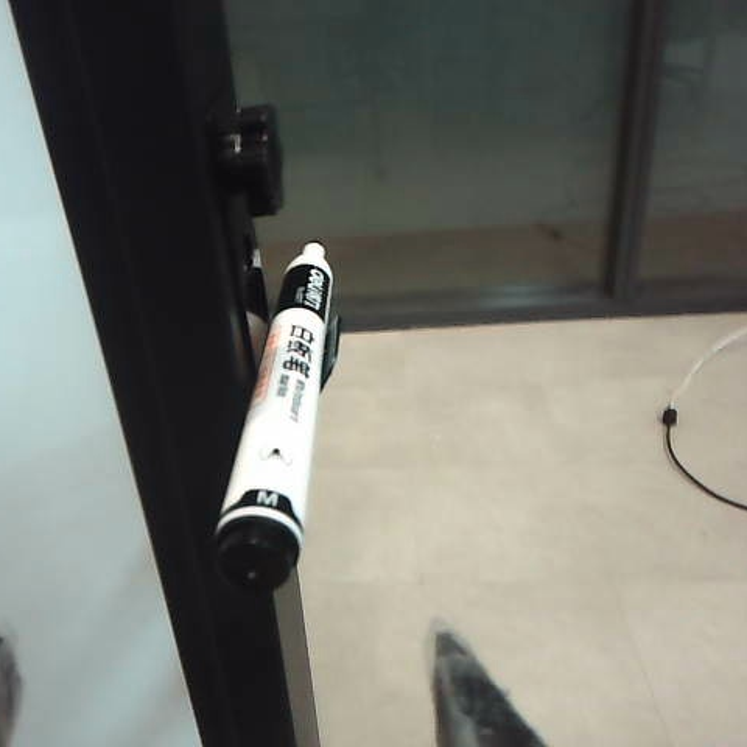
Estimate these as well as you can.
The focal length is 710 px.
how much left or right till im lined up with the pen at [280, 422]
0.6 cm to the right
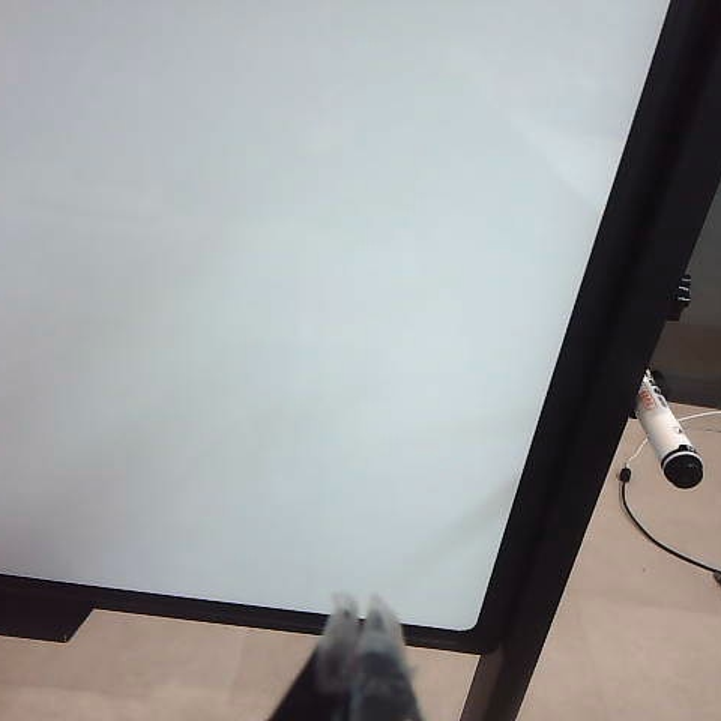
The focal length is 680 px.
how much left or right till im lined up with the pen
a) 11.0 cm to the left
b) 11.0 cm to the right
b) 11.0 cm to the right
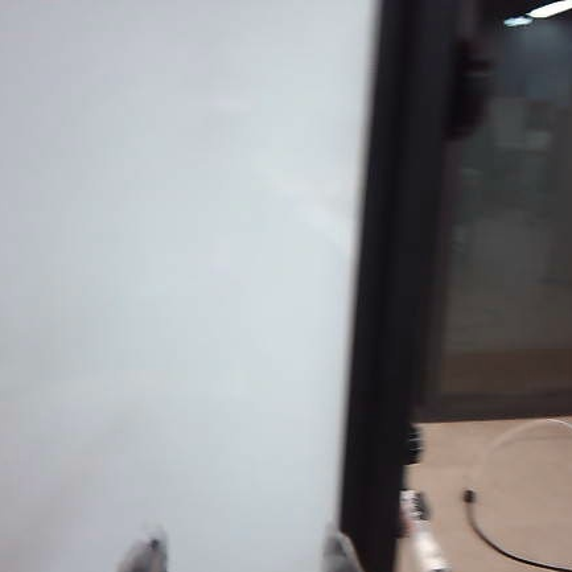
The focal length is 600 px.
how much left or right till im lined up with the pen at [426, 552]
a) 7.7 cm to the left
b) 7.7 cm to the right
b) 7.7 cm to the right
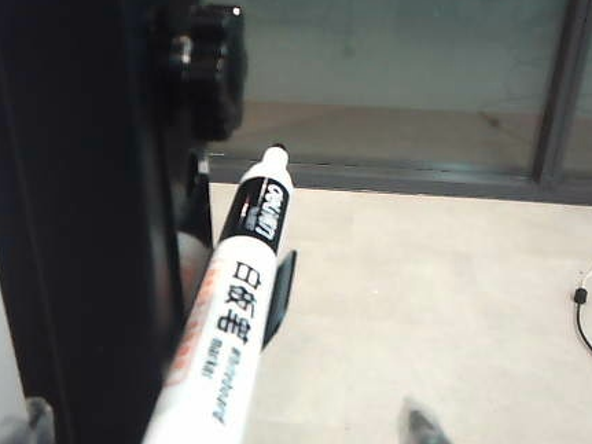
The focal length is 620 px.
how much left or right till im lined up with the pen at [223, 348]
0.2 cm to the left
